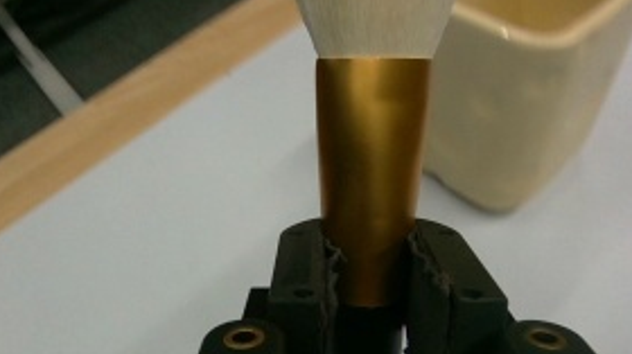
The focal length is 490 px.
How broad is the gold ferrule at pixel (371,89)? 0.7 inches
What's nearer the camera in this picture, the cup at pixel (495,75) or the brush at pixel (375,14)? the brush
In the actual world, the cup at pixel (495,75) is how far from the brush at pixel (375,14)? 5.5 inches
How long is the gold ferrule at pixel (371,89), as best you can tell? 1.7 inches
